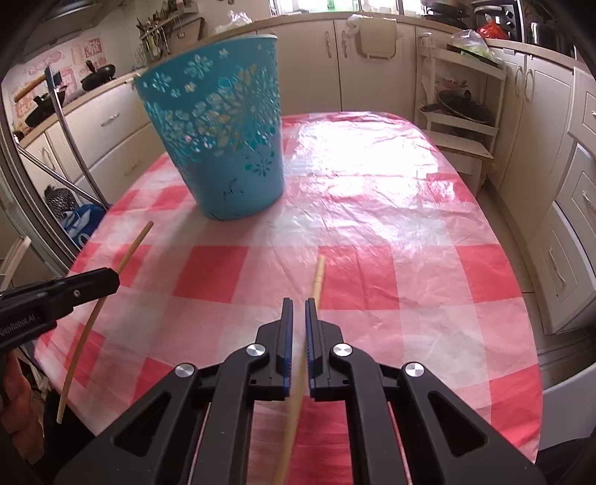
(1) Tell me how far into the scene the slippery checked tablecloth near (371, 209) sits, measured from the camera.
A) 19.8 centimeters B) 38.0 centimeters
Solution: A
(2) Tell me how far into the scene the surface at (464, 391) sits, measured from the camera.
A) 24.5 centimeters B) 14.4 centimeters C) 8.5 centimeters
Solution: C
(3) Tell me how far into the scene the surface at (454, 128) sits, measured from the camera.
A) 70.4 centimeters B) 99.0 centimeters
Solution: A
(4) Tell me how far into the scene the surface at (400, 114) sits, measured from the camera.
A) 52.9 centimeters B) 91.2 centimeters
Solution: B
(5) Tell me how far into the scene the surface at (302, 381) sits, measured from the camera.
A) 11.1 centimeters B) 16.0 centimeters
Solution: A
(6) Tell me how far into the scene the surface at (367, 405) sits, measured from the camera.
A) 14.1 centimeters B) 3.1 centimeters C) 5.2 centimeters D) 8.5 centimeters
Solution: C
(7) How much distance separates the camera from the surface at (333, 61)?
A) 116.0 centimeters B) 78.9 centimeters C) 170.6 centimeters
Solution: B
(8) How far is it from the surface at (454, 128) over to the slippery checked tablecloth near (371, 209)?
A) 91.3 centimeters B) 61.2 centimeters C) 41.0 centimeters D) 27.5 centimeters
Solution: A
